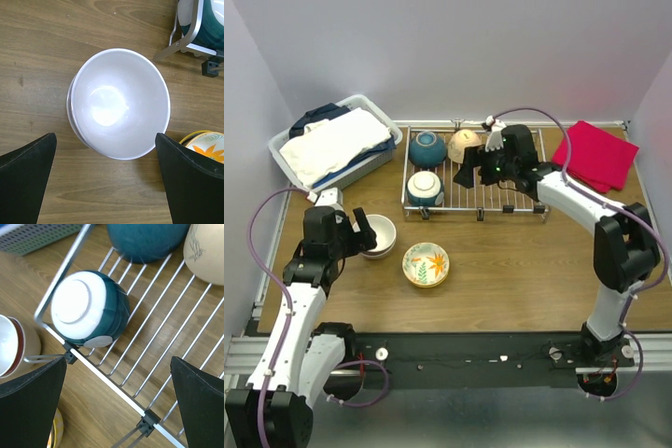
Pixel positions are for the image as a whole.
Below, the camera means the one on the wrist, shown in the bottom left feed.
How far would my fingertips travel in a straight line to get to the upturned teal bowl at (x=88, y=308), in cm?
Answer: 10.2 cm away.
